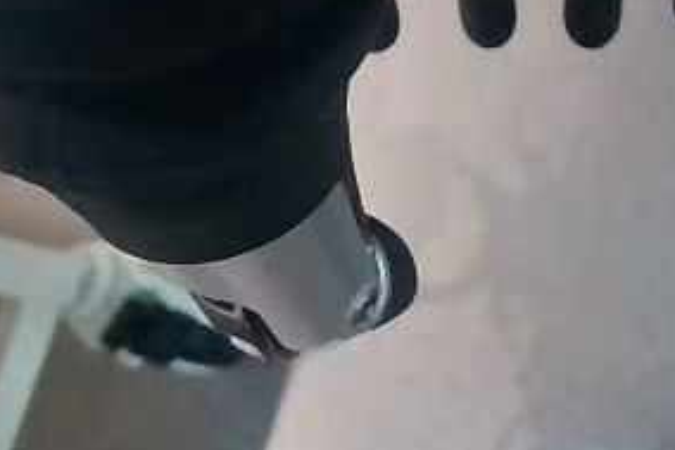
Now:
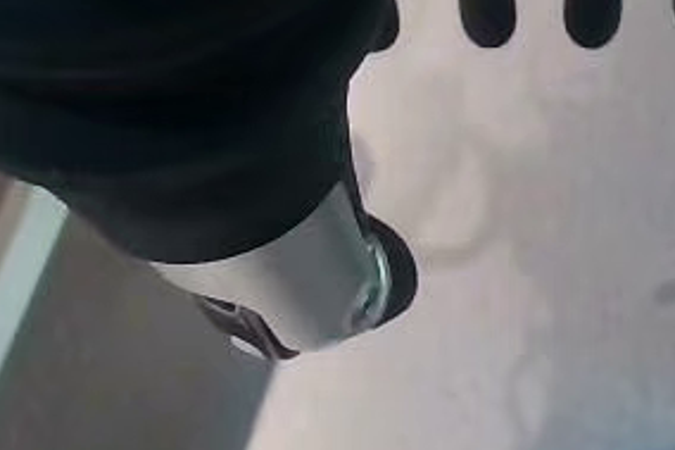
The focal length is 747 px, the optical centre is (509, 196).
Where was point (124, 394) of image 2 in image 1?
out of view
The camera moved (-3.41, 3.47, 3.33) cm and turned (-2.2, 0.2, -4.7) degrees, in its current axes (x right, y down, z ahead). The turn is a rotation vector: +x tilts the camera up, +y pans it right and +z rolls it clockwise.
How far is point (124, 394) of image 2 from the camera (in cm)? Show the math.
Same point in image 1: out of view, so can't triangulate
Estimated depth ≈ 63.1 cm
